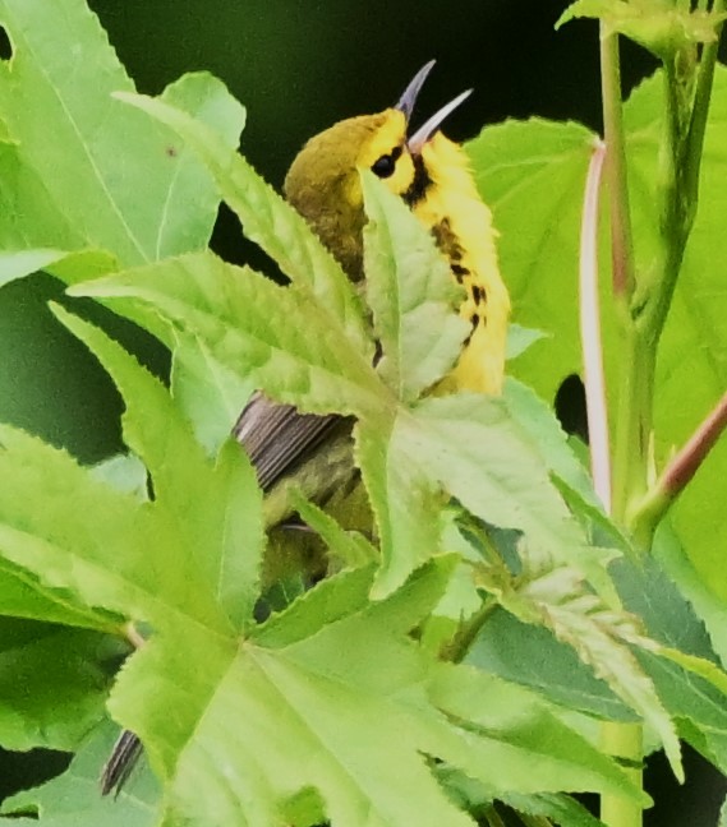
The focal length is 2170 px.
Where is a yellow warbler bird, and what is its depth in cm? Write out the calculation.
Position in the image: (341, 235)
Edge pixels: (106, 791), (459, 97)
Size in the image = sqrt((459 - 106)^2 + (791 - 97)^2) = 779 px
Actual size ≈ 11.2 cm
Depth = focal length * actual size / size in the image = 2170 * 11.2 / 779 = 31.2 cm
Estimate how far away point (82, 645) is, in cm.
23.6
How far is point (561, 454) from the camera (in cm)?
26.5
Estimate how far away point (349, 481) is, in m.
0.29
